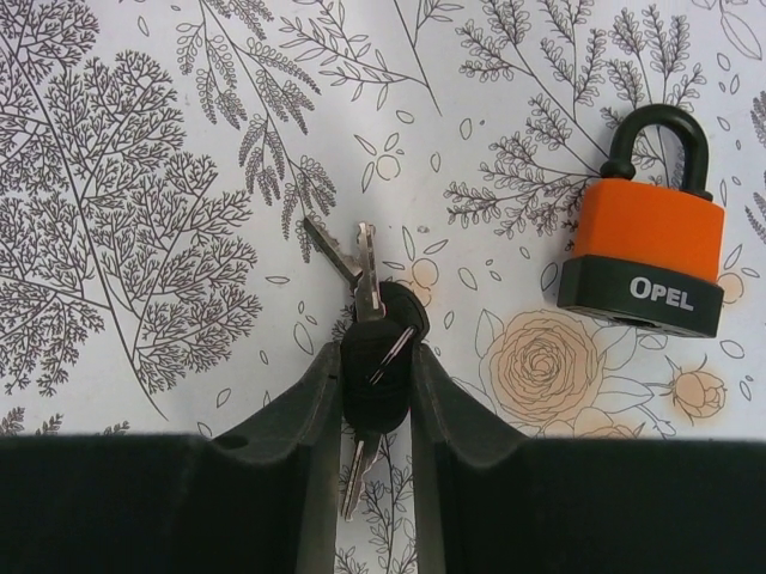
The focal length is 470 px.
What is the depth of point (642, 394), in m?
0.160
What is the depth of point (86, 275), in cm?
14.9
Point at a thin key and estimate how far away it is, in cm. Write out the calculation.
Location: (368, 441)
Edge pixels: (353, 514), (369, 433)
Apparent span = √((369 - 353)² + (514 - 433)²) = 83 px
True span ≈ 2.8 cm
Depth = focal length · true span / apparent span = 470 · 2.8 / 83 = 15.9 cm
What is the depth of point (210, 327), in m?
0.151
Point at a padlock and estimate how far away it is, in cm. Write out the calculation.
Location: (642, 268)
Edge pixels: (583, 202), (722, 230)
Apparent span = √((722 - 583)² + (230 - 202)²) = 142 px
True span ≈ 4.2 cm
Depth = focal length · true span / apparent span = 470 · 4.2 / 142 = 13.9 cm
